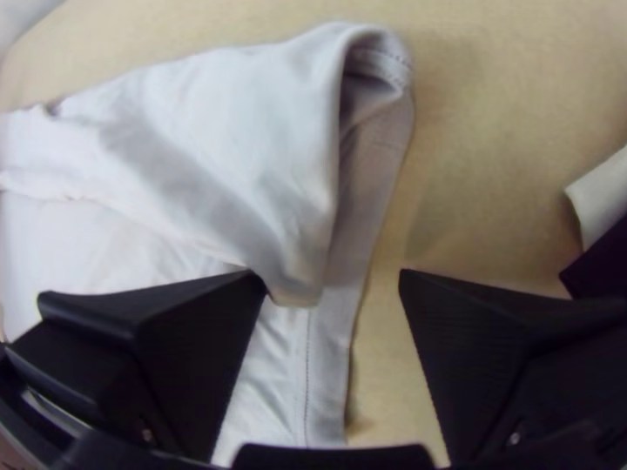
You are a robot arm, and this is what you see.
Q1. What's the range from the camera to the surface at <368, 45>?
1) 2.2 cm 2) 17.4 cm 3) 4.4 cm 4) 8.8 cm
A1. 4)

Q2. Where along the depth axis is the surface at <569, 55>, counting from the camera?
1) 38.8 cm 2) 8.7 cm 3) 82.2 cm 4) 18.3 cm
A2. 2)

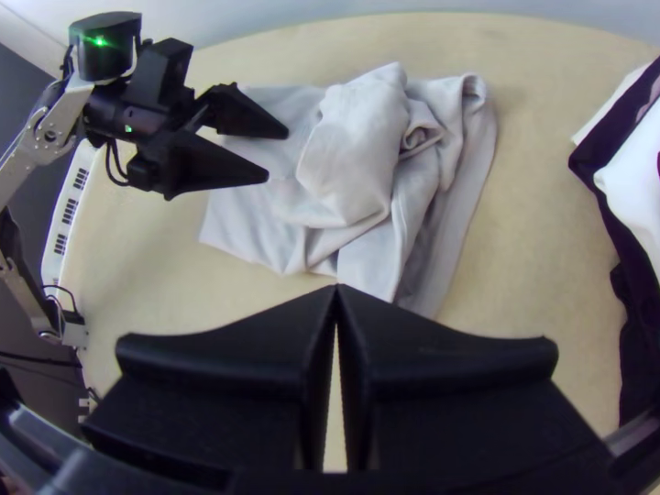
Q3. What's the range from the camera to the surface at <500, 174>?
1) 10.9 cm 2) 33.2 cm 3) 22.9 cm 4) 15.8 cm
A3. 3)

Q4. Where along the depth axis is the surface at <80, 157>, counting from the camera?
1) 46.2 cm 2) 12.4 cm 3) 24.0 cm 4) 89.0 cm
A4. 4)

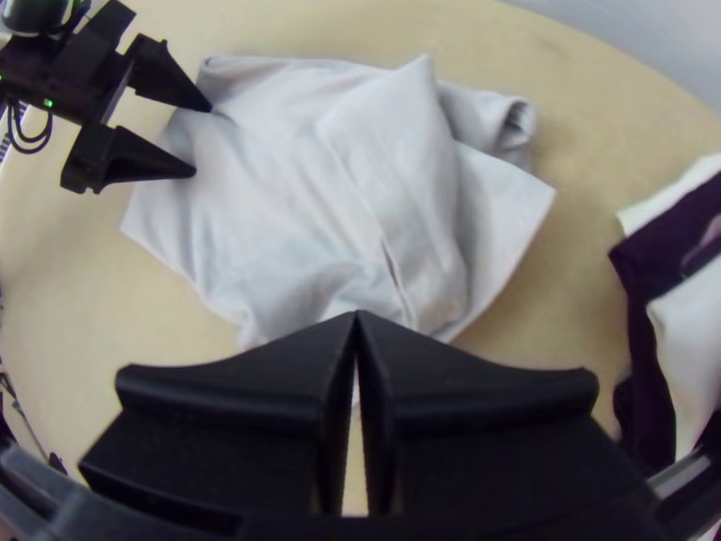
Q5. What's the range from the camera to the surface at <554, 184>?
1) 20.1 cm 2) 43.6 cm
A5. 1)

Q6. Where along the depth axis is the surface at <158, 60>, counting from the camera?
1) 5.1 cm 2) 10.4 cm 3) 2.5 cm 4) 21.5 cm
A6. 4)

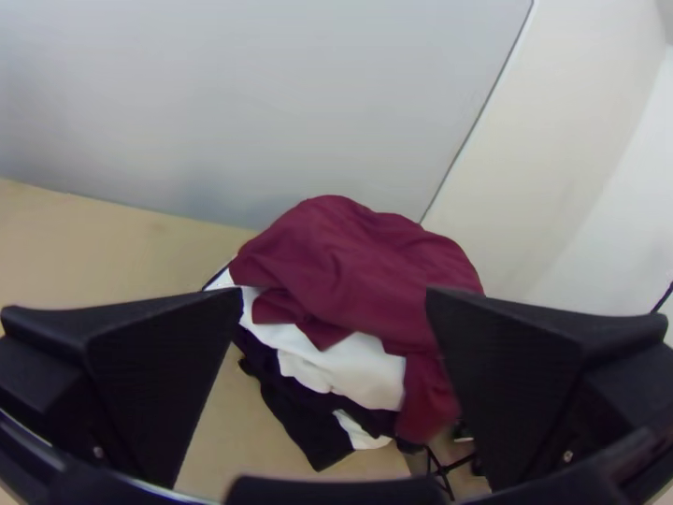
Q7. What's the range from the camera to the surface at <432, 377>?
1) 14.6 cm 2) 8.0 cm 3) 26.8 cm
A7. 3)

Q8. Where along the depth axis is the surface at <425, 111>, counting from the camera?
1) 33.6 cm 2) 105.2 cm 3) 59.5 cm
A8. 3)

